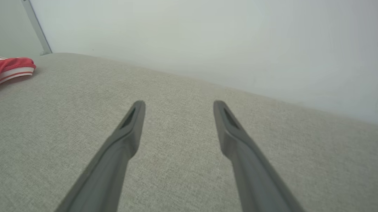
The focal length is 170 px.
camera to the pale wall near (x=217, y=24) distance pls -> 43.7 cm
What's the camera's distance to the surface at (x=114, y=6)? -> 52.5 cm
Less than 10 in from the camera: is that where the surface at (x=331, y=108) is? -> no
